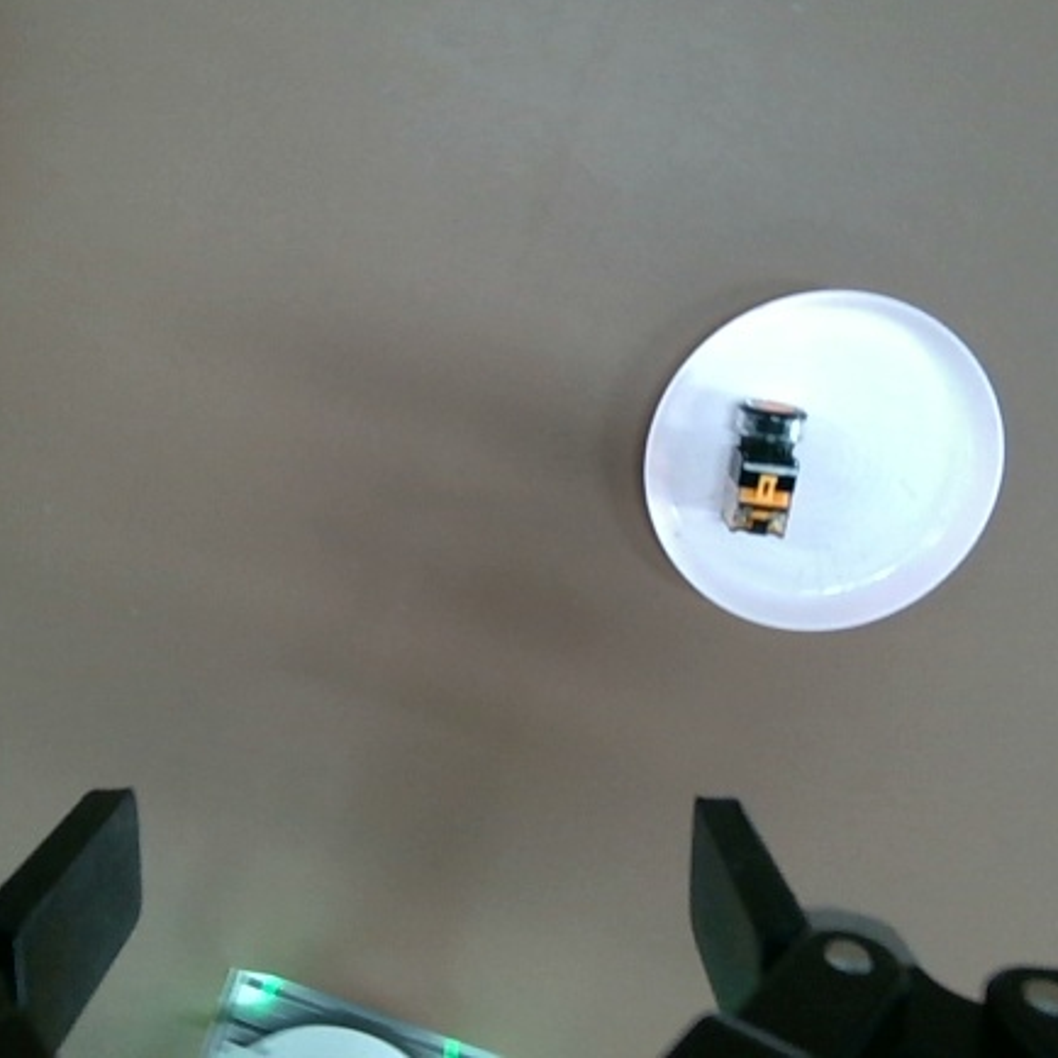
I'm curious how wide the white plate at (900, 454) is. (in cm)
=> roughly 18.5cm
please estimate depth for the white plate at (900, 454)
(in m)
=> The white plate at (900, 454) sits about 0.502m away.
